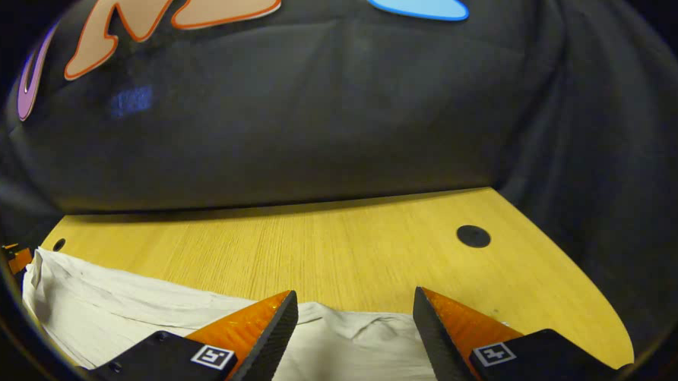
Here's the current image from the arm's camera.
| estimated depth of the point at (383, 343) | 174 mm. |
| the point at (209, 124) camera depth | 285 mm. |
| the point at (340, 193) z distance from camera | 399 mm. |
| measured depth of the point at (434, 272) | 262 mm. |
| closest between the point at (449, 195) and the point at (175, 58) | The point at (175, 58). |
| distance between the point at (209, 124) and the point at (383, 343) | 351 mm. |
